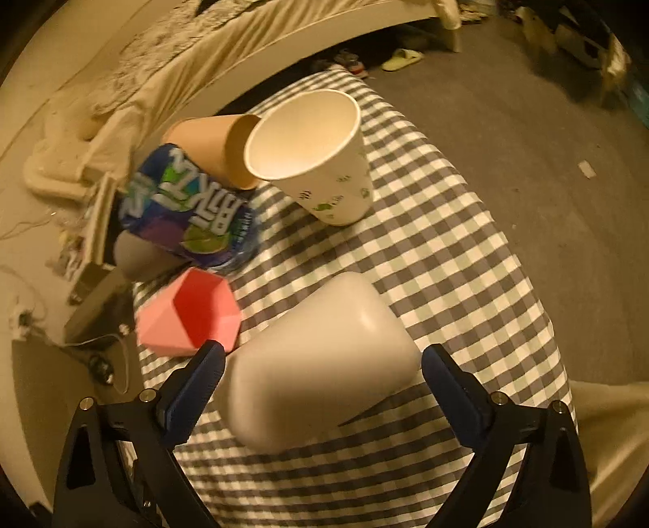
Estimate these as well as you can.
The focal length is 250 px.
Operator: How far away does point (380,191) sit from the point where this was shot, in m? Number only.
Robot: 0.18
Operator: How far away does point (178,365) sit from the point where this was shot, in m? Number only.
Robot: 0.21
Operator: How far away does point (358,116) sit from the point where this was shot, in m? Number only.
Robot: 0.11
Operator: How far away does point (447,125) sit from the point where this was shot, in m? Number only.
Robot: 0.71
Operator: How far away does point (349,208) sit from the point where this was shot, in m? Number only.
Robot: 0.16
